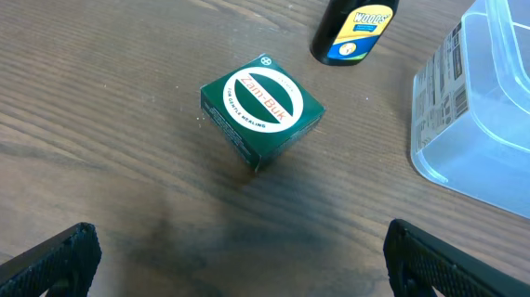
Suppose the bottle at column 361, row 9 is slid to the right in the camera's view while the gripper stays still. Relative to the gripper, is the bottle at column 361, row 9 moving away from it or toward it?
[A] away from it
[B] toward it
[A] away from it

Which vertical line of a 3x3 composition grid lies farther from the bottle at column 361, row 9: right or left?
[A] right
[B] left
[B] left

